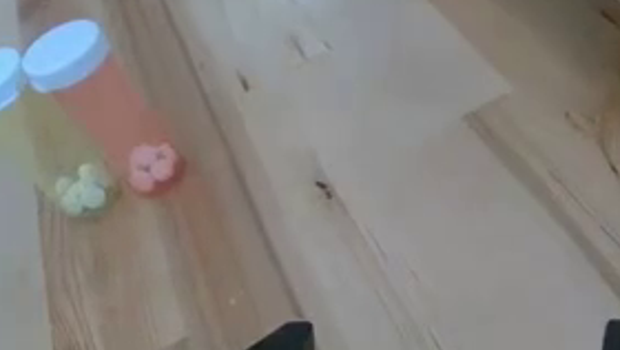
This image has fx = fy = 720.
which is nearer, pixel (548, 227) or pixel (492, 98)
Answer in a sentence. The nearer one is pixel (548, 227).
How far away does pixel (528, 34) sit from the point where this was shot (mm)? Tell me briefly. Roughly 262 mm from the viewpoint.
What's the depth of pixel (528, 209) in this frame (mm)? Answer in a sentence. Its depth is about 209 mm.
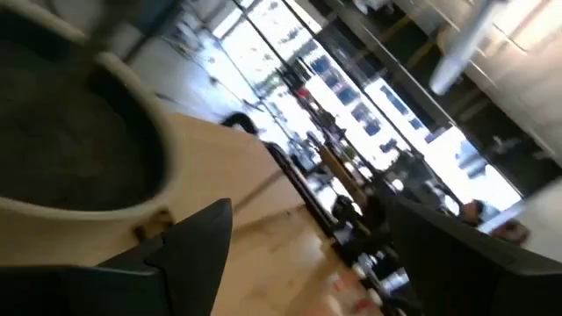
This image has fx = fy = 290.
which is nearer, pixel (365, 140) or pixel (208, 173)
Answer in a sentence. The nearer one is pixel (208, 173).
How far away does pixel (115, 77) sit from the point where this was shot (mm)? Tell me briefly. Roughly 174 mm from the viewpoint.
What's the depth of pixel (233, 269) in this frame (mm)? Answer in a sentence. Its depth is about 363 mm.
